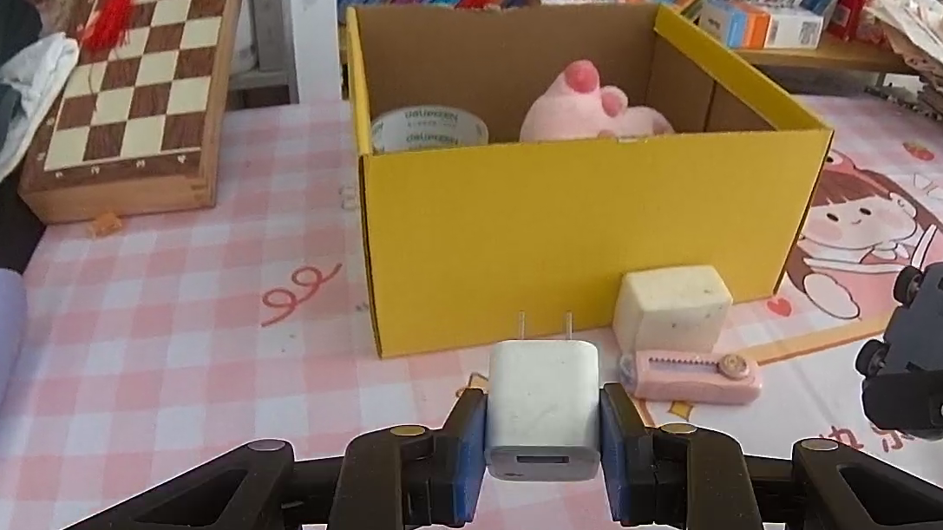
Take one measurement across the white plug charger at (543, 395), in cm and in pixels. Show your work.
True size ≈ 3.3 cm
Edge pixels: (541, 482), (545, 340)
Apparent size = √((545 − 541)² + (482 − 340)²) = 142 px
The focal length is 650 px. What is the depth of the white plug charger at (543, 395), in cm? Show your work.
Distance from the camera = focal length × true size ÷ apparent size = 650 × 3.3 ÷ 142 = 15.1 cm
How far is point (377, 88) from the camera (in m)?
0.443
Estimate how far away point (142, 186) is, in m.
0.363
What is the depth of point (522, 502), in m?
0.263
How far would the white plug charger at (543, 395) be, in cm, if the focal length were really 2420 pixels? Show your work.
Distance from the camera = focal length × true size ÷ apparent size = 2420 × 3.3 ÷ 142 = 56.2 cm
